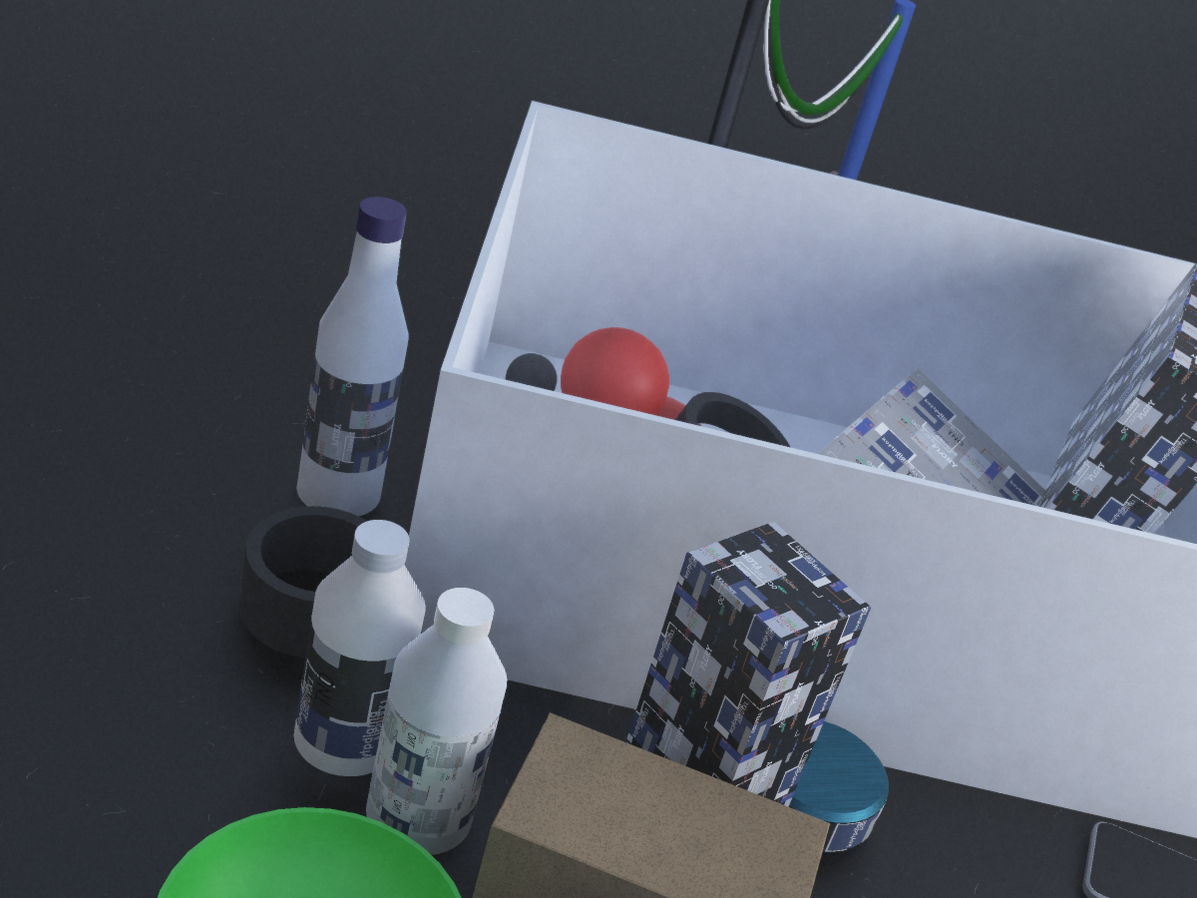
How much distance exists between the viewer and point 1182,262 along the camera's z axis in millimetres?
1268

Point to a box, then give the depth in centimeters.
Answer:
[748,662], 86.0 centimeters

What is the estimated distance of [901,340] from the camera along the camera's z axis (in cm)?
132.9

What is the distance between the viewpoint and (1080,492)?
3.584 ft

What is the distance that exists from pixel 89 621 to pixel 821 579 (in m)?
0.457

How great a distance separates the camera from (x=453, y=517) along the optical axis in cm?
97.8

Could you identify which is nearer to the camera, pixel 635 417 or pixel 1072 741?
pixel 635 417

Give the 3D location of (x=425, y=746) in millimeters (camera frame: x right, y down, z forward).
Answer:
(-93, 159, 869)

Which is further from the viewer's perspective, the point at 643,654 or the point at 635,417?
the point at 643,654

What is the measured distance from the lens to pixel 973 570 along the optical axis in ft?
3.158

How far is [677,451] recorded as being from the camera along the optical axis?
3.069ft

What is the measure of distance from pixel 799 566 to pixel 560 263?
0.501 meters

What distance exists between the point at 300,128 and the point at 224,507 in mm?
613

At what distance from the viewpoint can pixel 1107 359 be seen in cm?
132.1

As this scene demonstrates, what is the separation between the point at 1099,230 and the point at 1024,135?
0.803ft

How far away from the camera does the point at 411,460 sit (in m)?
1.215

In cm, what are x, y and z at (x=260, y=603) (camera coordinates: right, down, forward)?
(-21.1, 9.6, 101.2)

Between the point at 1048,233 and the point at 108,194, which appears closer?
the point at 1048,233
